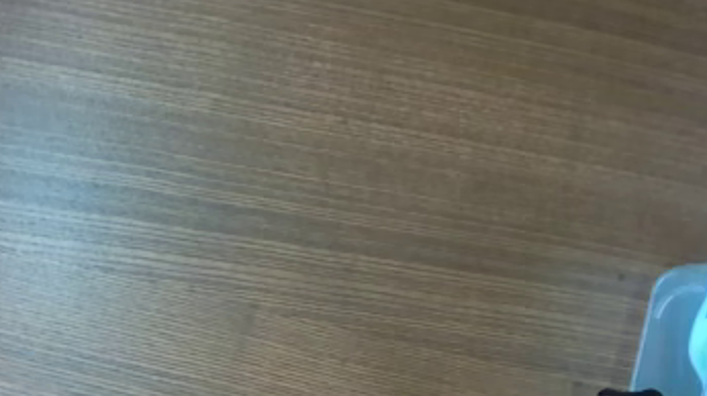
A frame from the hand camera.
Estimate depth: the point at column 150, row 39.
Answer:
The camera is 13.2 in from the point at column 150, row 39.
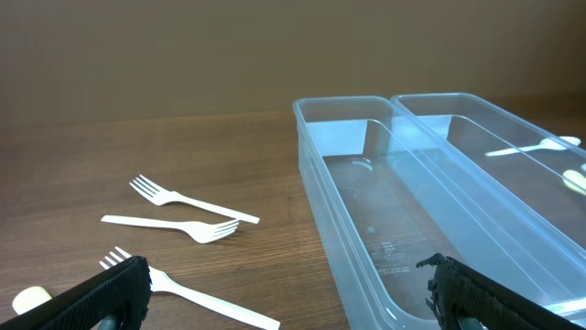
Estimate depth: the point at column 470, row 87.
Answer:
The camera is 26.6 in from the point at column 470, row 87.
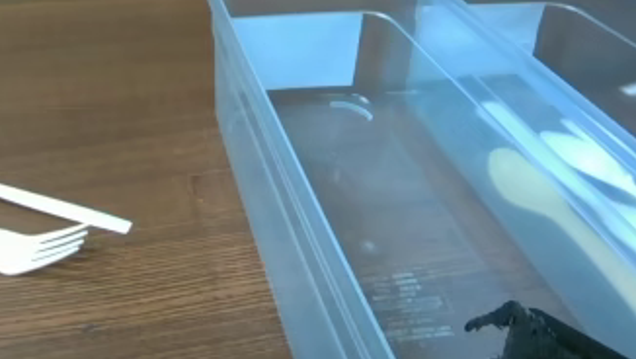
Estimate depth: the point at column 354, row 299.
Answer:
The camera is 7.7 in from the point at column 354, row 299.
